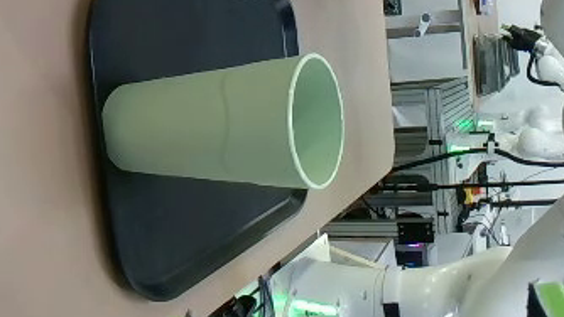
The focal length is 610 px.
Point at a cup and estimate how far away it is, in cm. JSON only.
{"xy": [264, 122], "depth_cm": 35.3}
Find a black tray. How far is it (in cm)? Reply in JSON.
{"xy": [159, 22], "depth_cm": 48.7}
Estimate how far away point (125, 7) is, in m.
0.440
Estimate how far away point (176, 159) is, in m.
0.383
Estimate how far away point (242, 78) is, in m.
0.374
